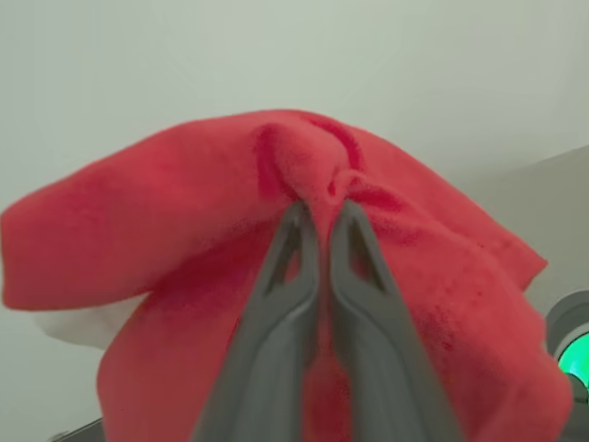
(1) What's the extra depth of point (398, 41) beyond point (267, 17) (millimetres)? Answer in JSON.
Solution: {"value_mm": 173}
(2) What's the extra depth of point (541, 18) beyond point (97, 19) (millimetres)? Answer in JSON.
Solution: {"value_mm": 562}
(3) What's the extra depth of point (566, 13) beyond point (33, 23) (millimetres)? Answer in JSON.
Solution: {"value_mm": 656}
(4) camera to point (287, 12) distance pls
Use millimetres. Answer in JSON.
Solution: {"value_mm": 707}
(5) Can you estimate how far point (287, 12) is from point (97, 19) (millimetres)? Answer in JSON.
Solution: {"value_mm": 263}
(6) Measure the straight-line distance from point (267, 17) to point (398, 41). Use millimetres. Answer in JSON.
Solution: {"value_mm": 283}
